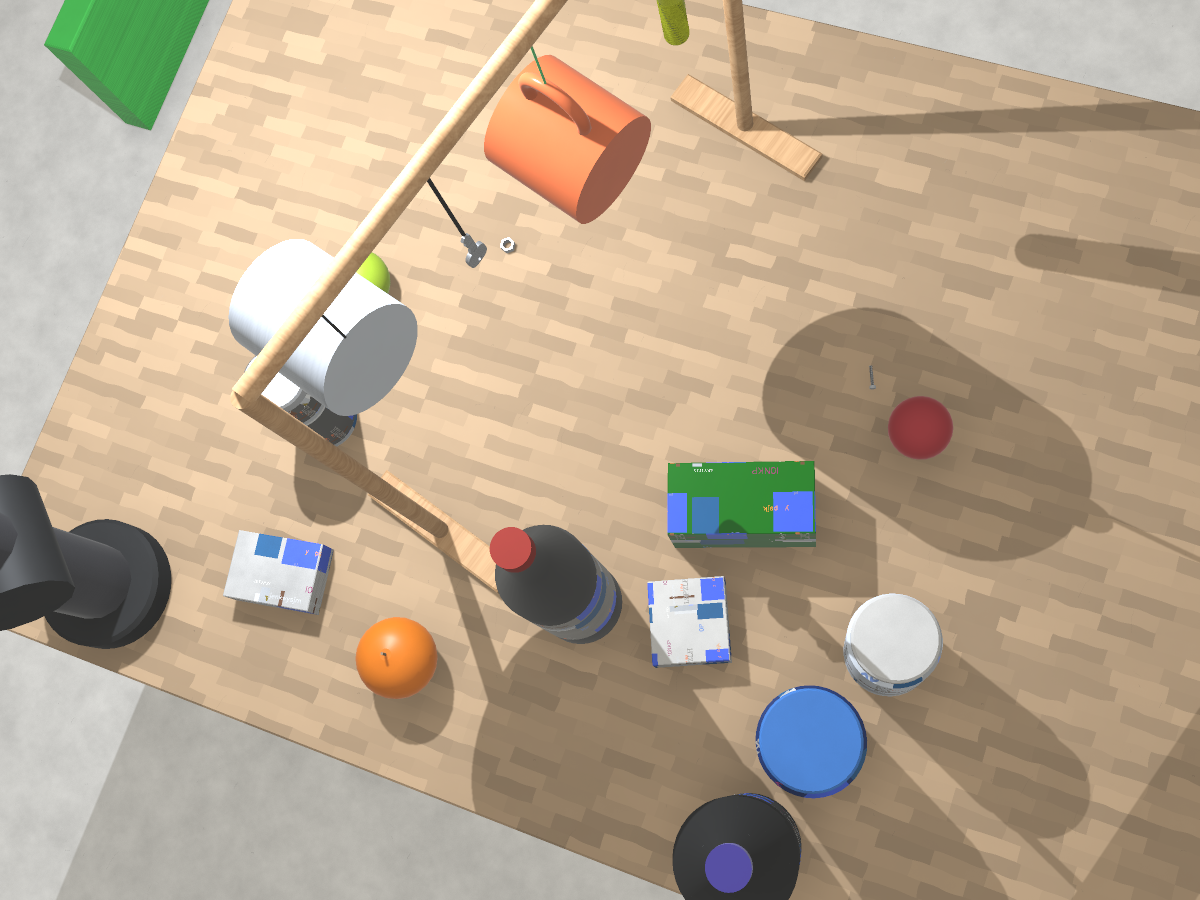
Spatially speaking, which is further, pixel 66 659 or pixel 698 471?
pixel 66 659

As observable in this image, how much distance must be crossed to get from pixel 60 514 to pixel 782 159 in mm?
792

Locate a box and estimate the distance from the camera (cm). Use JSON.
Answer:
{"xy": [689, 622], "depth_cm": 118.3}

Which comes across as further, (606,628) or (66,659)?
(66,659)

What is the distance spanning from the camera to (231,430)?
132.5 centimetres

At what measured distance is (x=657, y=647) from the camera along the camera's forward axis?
3.879 feet

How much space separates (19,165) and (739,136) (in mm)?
1516

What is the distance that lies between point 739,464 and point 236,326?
17.83 inches

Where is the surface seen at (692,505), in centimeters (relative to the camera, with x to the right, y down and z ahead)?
(8.0, 4.8, 116.4)

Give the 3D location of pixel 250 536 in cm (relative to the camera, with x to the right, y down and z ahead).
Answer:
(-32.9, 8.1, 126.2)

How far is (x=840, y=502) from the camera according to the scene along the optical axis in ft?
3.988

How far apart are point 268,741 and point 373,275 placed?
965 millimetres

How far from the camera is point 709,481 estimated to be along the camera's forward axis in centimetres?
116.7

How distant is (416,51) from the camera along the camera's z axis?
1395 millimetres

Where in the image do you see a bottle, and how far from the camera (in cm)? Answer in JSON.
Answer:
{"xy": [555, 583], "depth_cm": 101.1}

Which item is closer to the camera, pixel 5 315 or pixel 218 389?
pixel 218 389

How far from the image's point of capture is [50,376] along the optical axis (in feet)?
7.189

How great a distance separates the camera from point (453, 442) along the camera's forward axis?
4.219 ft

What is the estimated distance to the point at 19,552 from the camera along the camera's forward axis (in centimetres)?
108.1
